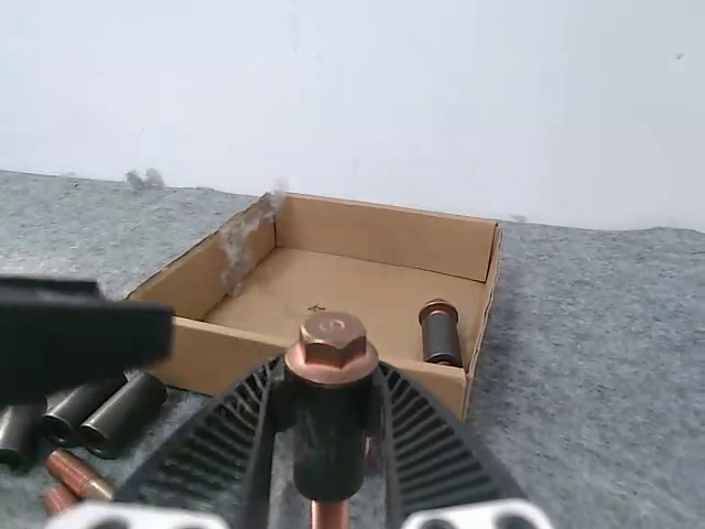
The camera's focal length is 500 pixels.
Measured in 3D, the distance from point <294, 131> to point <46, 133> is 28.9 centimetres.
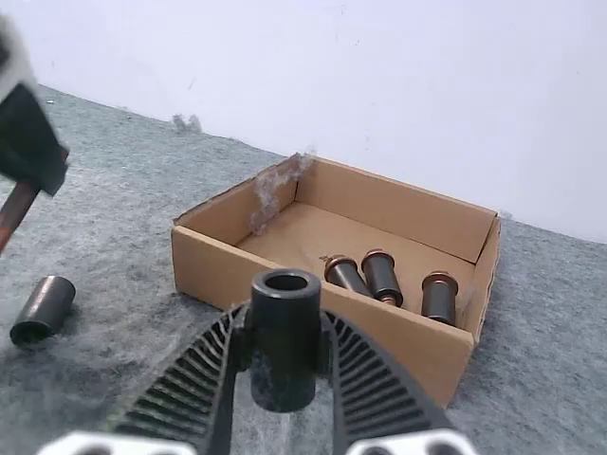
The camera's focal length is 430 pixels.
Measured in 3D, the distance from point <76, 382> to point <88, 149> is 29.6 centimetres.
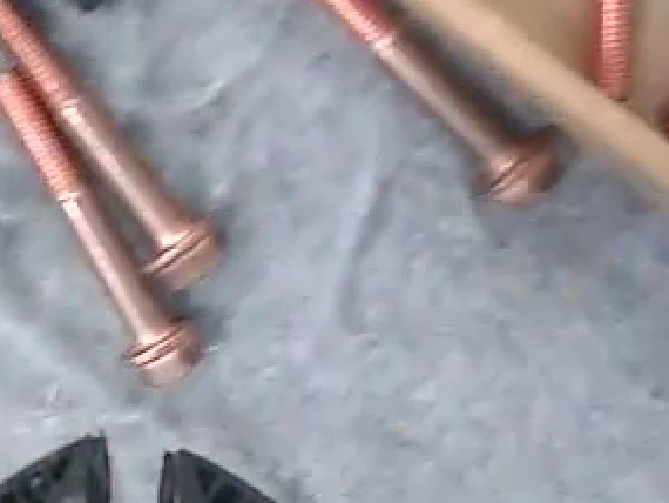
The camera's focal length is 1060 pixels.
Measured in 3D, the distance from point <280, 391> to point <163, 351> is 3.1 centimetres.
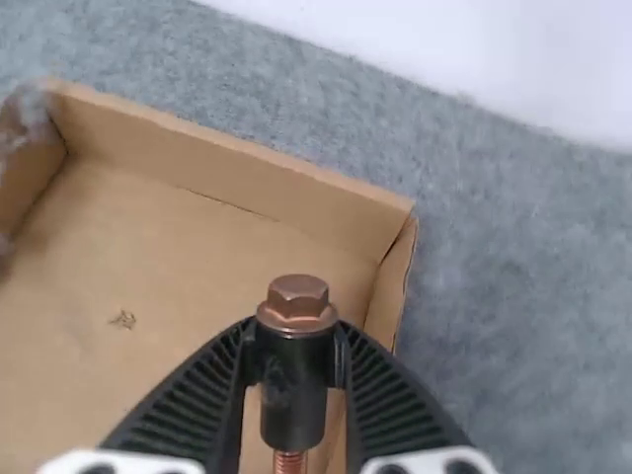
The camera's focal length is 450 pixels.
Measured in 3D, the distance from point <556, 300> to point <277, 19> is 27.9 centimetres.
